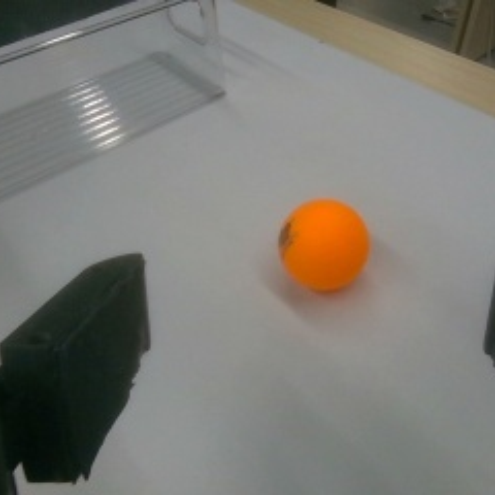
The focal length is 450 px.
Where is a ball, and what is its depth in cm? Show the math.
Location: (326, 244)
Edge pixels: (303, 287), (345, 204)
Size in pixels = √((345 - 303)² + (287 - 204)²) = 93 px
Real size ≈ 4.0 cm
Distance from the camera = focal length · real size / size in pixels = 450 · 4.0 / 93 = 19.4 cm
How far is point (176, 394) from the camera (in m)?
0.182
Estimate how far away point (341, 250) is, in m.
0.189
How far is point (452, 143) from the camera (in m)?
0.283
